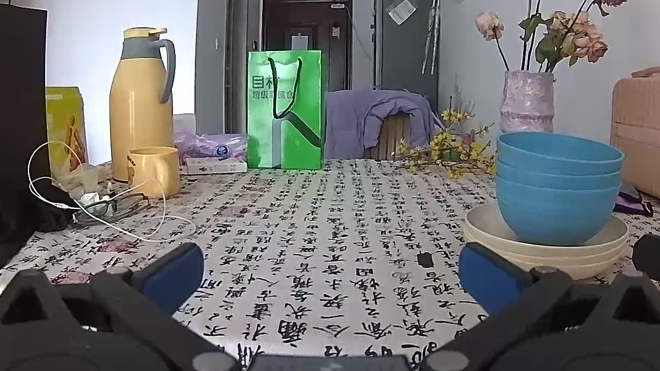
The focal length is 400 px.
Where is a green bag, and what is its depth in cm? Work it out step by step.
Pixel: (284, 81)
Edge pixels: (247, 110), (323, 110)
Apparent size = 323 - 247 = 76 px
True size: about 17.2 cm
Depth = focal length * true size / apparent size = 400 * 17.2 / 76 = 90.5 cm
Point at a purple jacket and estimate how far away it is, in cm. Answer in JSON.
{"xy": [356, 115], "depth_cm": 155.1}
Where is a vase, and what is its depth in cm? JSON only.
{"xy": [529, 93], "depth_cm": 81.5}
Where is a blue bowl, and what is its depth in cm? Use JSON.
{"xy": [541, 215], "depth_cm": 33.9}
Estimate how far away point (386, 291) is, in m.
0.343
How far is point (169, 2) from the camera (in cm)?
286.9
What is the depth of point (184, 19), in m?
2.892
